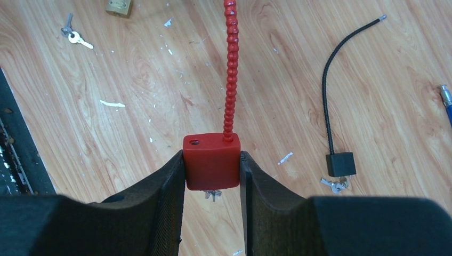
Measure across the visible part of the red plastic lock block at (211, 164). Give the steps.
True span ~ 3.4 cm
Edges: (211, 133), (211, 190)
Apparent span = 190 - 133 = 57 px
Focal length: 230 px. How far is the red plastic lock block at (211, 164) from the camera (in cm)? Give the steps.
Distance = focal length * true span / apparent span = 230 * 3.4 / 57 = 13.7 cm
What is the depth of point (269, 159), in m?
0.322
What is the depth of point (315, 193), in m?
0.324
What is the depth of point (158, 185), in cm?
8.8
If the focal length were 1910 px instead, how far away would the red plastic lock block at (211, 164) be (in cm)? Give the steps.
Distance = focal length * true span / apparent span = 1910 * 3.4 / 57 = 113.9 cm
